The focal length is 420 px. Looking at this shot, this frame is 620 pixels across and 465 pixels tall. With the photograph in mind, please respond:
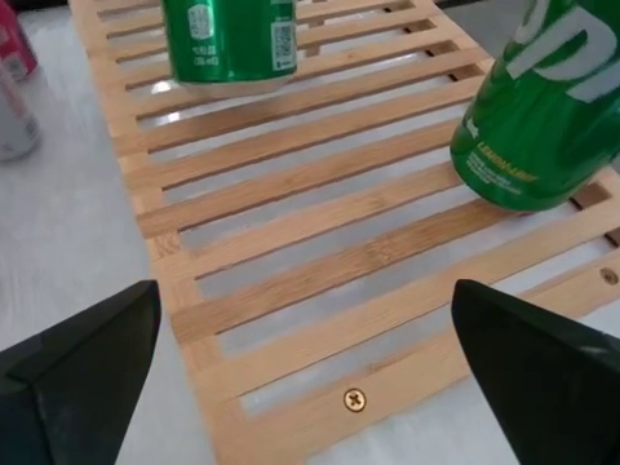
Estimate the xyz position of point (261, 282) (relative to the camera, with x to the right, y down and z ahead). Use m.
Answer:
(-0.022, 0.022, 0.189)

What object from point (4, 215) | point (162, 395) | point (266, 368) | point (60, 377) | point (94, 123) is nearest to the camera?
point (60, 377)

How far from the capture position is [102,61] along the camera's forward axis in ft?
0.832

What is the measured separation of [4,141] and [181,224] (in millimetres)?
312

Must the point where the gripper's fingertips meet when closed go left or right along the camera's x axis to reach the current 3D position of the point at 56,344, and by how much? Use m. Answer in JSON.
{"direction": "left", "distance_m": 0.043}

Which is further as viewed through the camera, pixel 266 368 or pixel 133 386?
pixel 266 368

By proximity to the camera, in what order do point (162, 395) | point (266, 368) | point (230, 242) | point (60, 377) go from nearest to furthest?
point (60, 377) < point (266, 368) < point (230, 242) < point (162, 395)

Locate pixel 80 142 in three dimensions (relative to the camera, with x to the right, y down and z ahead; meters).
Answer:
(-0.249, -0.098, 0.435)

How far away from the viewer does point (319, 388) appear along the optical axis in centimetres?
17.0

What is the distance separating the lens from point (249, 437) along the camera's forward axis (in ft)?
0.515

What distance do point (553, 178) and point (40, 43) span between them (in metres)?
0.599

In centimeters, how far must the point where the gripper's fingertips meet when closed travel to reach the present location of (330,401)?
7.6

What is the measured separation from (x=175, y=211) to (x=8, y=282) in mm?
248

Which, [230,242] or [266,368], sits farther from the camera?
[230,242]

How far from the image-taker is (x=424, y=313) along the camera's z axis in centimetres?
19.2

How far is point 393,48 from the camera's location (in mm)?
295

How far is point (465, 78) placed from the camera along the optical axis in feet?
0.984

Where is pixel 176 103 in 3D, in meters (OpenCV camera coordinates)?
(-0.079, -0.076, 0.242)

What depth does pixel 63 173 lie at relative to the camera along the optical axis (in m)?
0.411

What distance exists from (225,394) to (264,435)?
0.021 metres

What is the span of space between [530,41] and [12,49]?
508mm

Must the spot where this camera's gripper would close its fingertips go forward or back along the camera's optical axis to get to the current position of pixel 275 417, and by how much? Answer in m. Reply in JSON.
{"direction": "forward", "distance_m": 0.052}

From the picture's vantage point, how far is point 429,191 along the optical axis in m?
0.231

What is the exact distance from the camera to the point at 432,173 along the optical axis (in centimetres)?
23.6

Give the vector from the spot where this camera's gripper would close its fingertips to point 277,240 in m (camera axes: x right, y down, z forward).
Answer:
(-0.017, -0.014, 0.092)

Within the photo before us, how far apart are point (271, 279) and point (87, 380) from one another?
125 millimetres

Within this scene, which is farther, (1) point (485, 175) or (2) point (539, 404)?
(1) point (485, 175)
